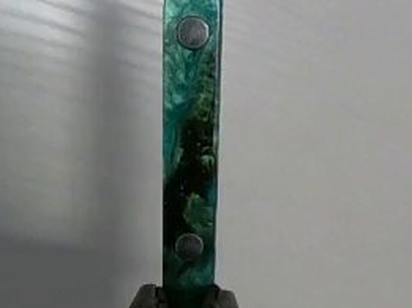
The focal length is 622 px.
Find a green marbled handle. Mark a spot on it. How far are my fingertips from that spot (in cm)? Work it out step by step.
Where the fingertips would meet: at (191, 303), depth ≈ 14.9 cm
Green marbled handle: at (191, 135), depth ≈ 12.3 cm
Ahead = object depth - fingertip depth = 12.3 - 14.9 = -2.6 cm
Right of the fingertips ≈ 0.1 cm
Down from the fingertips ≈ -3.6 cm
Straight-line distance = sqrt(ahead^2 + right^2 + down^2) = sqrt((-2.6)^2 + 0.1^2 + (-3.6)^2) = 4.4 cm
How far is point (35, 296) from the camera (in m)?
0.183
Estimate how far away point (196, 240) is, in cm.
13.0
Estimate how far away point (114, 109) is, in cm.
17.5
